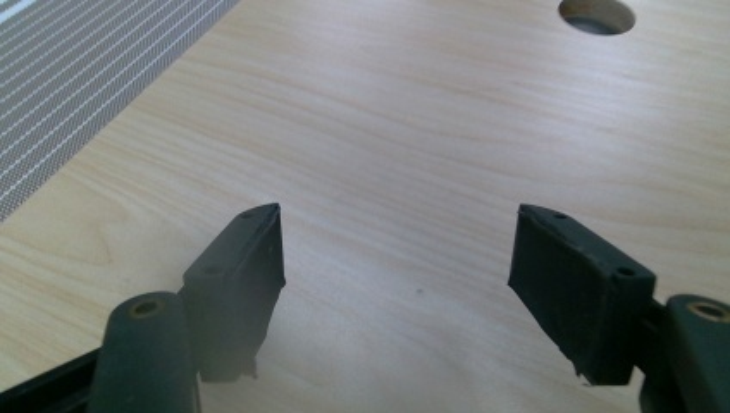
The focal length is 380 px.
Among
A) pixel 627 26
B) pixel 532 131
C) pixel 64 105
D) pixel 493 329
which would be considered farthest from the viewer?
pixel 627 26

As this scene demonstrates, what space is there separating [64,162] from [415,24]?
0.230 metres

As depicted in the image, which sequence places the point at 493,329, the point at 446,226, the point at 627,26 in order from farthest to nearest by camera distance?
the point at 627,26, the point at 446,226, the point at 493,329

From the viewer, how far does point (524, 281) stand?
96 millimetres

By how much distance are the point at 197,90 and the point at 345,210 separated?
12.9 centimetres

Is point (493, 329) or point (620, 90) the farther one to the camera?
point (620, 90)

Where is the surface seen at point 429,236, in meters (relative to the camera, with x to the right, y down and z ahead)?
(0.030, 0.014, 0.172)

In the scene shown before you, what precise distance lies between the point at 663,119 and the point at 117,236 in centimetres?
29.0

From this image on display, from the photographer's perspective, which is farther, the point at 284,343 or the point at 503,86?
the point at 503,86

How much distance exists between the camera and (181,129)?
0.696 ft

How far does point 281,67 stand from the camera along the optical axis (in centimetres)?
23.8

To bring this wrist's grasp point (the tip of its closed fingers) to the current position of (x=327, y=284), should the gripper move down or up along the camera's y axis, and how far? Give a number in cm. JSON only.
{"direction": "down", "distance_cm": 2.8}

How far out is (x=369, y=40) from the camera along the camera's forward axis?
0.249 meters

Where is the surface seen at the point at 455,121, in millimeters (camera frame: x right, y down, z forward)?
(51, -47, 208)

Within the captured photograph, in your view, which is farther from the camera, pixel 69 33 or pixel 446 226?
pixel 69 33

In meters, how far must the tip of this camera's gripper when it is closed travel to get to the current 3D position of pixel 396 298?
0.055

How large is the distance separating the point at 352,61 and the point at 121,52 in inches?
6.22

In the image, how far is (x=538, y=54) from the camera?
0.237 metres

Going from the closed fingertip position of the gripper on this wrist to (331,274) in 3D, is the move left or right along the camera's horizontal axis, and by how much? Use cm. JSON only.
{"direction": "left", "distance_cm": 2.3}

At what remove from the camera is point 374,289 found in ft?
0.522

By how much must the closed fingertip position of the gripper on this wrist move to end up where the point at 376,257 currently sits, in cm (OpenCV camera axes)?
(-0.3, 1.7, 5.5)

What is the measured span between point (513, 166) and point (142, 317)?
0.176 metres

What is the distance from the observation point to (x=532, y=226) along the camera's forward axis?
0.297 feet

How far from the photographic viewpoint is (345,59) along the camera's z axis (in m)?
0.240

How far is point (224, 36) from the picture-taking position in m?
0.257

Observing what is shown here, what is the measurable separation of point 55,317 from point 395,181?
0.528 feet

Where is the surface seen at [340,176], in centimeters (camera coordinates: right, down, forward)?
(-1.2, -1.5, 19.1)
